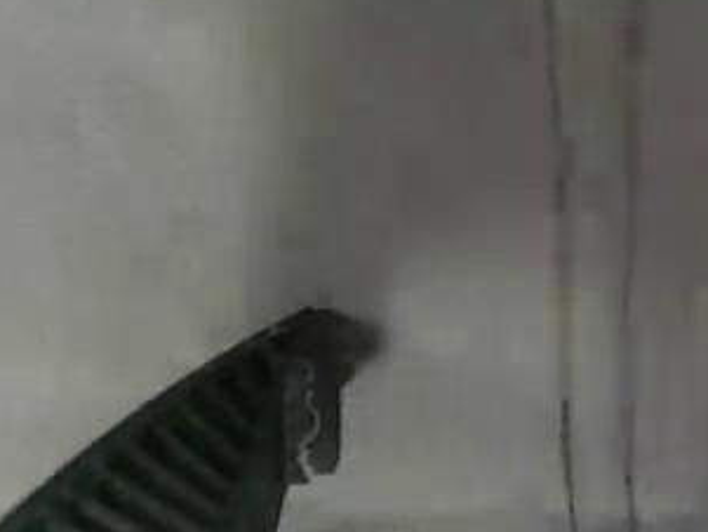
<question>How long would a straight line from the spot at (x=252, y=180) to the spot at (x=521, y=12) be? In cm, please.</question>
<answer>3.7 cm.</answer>
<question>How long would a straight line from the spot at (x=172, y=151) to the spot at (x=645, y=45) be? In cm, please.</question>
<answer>5.6 cm.</answer>
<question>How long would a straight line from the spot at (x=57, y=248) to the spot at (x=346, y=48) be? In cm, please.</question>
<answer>4.6 cm.</answer>
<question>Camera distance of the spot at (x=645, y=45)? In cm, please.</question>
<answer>11.2 cm.</answer>
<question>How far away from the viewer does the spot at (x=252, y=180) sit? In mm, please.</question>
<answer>126 mm.</answer>
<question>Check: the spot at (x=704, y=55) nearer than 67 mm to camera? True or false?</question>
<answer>False.</answer>
